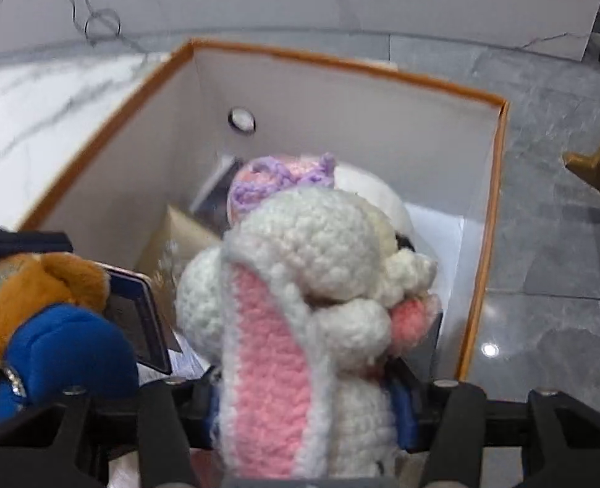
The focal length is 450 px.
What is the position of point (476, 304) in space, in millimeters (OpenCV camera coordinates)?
(66, 23, 165)

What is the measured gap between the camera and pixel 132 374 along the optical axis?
12.6 cm

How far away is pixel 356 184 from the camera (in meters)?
0.249

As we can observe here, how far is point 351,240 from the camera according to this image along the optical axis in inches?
3.88

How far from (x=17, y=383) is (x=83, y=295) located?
36 millimetres

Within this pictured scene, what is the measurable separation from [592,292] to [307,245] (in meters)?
0.833

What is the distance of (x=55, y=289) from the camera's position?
125mm

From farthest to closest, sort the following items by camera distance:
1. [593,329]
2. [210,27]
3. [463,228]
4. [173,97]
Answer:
1. [210,27]
2. [593,329]
3. [463,228]
4. [173,97]

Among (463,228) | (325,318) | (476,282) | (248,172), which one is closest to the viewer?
(325,318)

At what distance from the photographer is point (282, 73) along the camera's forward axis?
28.7 centimetres

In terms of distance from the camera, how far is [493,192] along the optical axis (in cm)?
20.3

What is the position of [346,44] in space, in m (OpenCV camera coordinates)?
(0.130, -0.562, 1.219)

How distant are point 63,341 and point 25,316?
0.062 ft

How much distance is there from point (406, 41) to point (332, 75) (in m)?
1.104

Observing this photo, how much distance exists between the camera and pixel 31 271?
125mm

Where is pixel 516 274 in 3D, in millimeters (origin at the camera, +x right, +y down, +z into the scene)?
(387, 54, 762)

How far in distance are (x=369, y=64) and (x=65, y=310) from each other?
0.217 metres

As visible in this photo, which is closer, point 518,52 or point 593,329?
point 593,329

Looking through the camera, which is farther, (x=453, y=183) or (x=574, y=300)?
(x=574, y=300)

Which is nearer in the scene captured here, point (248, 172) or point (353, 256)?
point (353, 256)

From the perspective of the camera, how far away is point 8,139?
43.2 cm

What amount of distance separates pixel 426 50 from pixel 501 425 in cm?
129.2

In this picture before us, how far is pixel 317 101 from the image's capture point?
0.294 m
